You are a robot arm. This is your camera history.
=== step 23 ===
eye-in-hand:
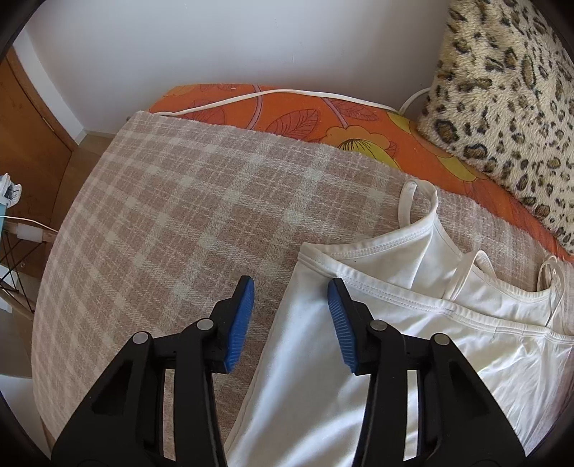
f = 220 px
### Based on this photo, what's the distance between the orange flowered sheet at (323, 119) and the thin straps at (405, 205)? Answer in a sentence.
The real-world distance between the orange flowered sheet at (323, 119) and the thin straps at (405, 205) is approximately 11.2 centimeters.

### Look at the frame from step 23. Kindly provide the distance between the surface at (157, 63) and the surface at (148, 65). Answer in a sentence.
The actual distance between the surface at (157, 63) and the surface at (148, 65) is close to 3.7 centimeters.

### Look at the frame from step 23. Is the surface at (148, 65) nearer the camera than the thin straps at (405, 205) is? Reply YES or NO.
NO

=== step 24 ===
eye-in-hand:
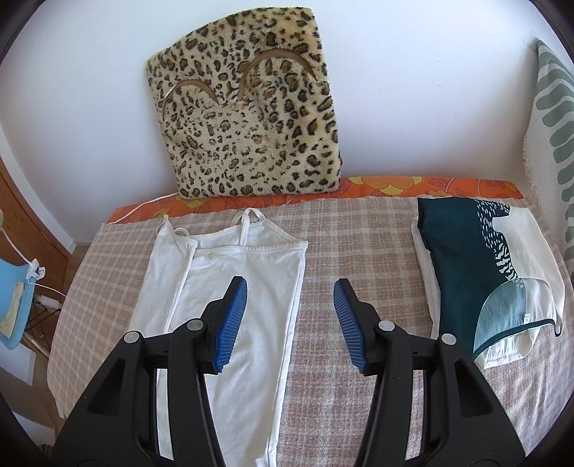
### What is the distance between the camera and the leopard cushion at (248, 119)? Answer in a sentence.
The range from the camera to the leopard cushion at (248, 119) is 36.1 centimeters.

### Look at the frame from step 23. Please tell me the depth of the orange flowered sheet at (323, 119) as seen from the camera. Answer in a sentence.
The distance between the lens and the orange flowered sheet at (323, 119) is 19.2 centimeters.

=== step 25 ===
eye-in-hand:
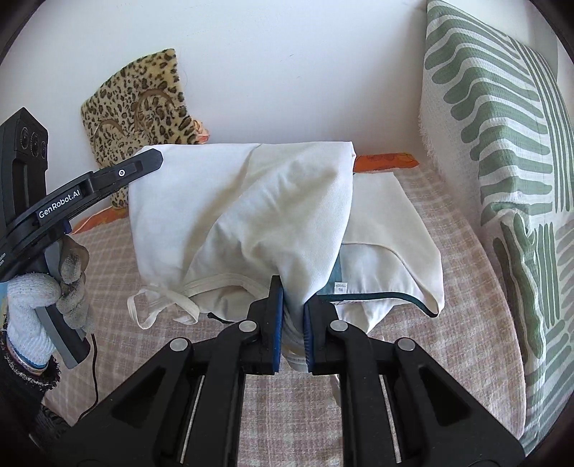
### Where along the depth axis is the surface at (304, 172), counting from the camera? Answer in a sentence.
The z-distance from the camera to the surface at (304, 172) is 15.0 centimeters.

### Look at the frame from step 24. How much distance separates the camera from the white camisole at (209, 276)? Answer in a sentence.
Looking through the camera, the white camisole at (209, 276) is about 32.1 centimeters away.

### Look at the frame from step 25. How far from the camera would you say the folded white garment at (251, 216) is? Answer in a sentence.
In camera coordinates, the folded white garment at (251, 216) has a depth of 13.6 centimeters.

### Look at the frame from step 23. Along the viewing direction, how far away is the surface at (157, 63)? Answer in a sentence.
The distance between the lens and the surface at (157, 63) is 30.4 centimeters.

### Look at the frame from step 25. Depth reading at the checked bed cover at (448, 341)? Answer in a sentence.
The distance from the camera to the checked bed cover at (448, 341) is 19.2 centimeters.

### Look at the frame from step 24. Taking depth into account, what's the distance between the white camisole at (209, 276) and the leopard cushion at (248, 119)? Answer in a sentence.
The distance of the white camisole at (209, 276) from the leopard cushion at (248, 119) is about 27.8 centimeters.

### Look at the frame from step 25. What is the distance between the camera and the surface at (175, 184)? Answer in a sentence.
The surface at (175, 184) appears at a camera distance of 15.9 centimeters.

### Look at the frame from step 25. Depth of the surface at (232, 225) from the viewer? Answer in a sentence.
The range from the camera to the surface at (232, 225) is 13.3 centimeters.

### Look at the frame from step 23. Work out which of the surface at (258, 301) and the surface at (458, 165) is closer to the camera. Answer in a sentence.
Comparing the surface at (258, 301) and the surface at (458, 165), the smaller distance from the camera belongs to the surface at (258, 301).

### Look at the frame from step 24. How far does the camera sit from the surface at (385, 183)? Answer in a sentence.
The surface at (385, 183) has a depth from the camera of 39.5 centimeters.

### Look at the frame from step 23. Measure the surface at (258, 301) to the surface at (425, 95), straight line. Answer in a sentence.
The distance separating the surface at (258, 301) and the surface at (425, 95) is roughly 24.5 centimeters.

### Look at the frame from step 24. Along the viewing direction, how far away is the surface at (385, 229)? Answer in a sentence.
Along the camera's viewing axis, the surface at (385, 229) is 31.7 centimeters out.

